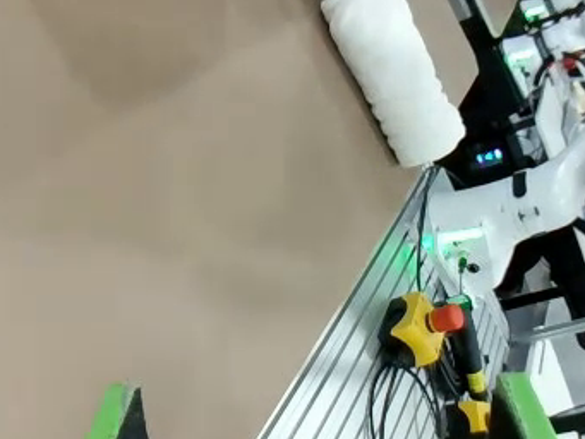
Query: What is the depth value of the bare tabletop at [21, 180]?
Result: 0.307 metres.
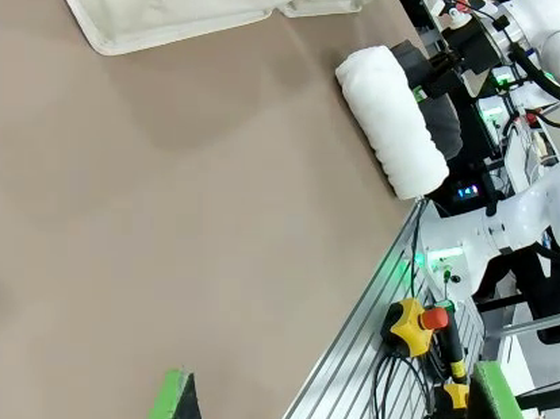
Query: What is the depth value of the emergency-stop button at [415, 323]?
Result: 0.802 metres.
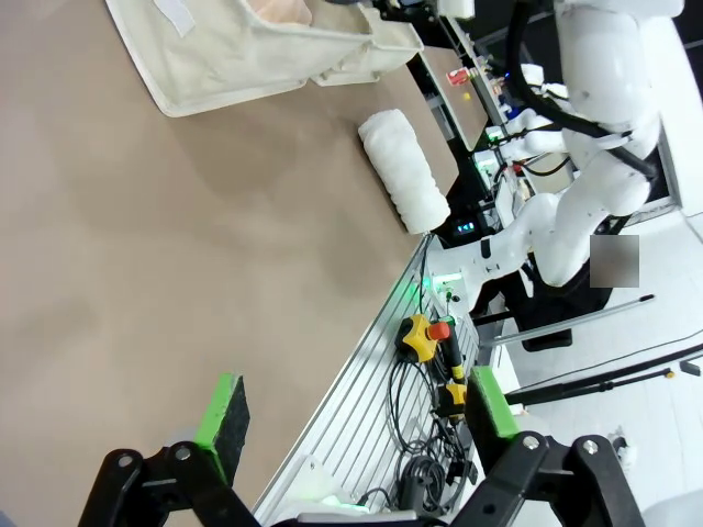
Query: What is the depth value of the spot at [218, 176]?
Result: 0.369 metres.
